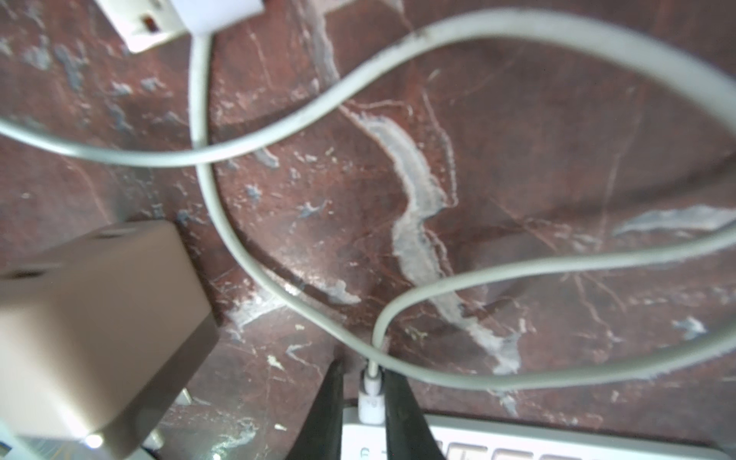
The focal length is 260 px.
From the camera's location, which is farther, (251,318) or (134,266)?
(251,318)

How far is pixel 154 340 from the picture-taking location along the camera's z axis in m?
0.07

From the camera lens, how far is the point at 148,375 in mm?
67

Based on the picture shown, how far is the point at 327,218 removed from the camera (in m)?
0.07

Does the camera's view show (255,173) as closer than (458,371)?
Yes

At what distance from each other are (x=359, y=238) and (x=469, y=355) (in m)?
0.06

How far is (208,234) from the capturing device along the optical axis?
82 millimetres

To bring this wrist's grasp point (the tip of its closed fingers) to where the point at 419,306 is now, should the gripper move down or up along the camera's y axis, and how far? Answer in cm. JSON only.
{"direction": "up", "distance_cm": 2.7}

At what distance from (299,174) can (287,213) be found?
1.2 cm

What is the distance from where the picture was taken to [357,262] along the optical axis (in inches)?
3.12

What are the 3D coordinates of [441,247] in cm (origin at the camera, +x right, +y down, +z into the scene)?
(2.3, 0.6, 7.4)

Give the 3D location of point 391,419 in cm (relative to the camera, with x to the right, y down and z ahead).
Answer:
(0.9, 5.2, 7.4)

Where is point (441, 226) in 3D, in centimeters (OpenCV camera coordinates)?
(2.2, 0.0, 7.2)

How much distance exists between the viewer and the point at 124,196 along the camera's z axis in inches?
3.15

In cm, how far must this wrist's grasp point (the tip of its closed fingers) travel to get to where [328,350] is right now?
1.5

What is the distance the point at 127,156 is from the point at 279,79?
50mm

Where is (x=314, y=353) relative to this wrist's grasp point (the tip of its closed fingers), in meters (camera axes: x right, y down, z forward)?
(-0.018, -0.006, 0.002)

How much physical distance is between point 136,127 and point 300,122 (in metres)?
0.05

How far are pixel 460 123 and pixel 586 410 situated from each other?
0.11 metres

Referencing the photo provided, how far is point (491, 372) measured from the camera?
3.58 inches

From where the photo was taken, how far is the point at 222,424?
12.3cm

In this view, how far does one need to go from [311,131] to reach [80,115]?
66mm

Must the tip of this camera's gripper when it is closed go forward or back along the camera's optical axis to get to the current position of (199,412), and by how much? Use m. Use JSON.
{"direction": "forward", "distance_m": 0.027}

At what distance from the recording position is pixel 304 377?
0.10 metres
